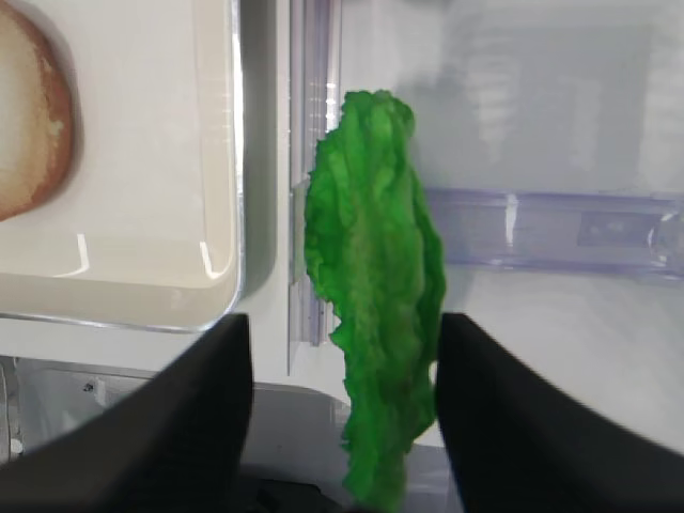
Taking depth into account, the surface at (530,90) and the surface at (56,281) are 9 inches apart.
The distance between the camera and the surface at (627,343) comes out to 9 inches.
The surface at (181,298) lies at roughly 9 inches from the camera.
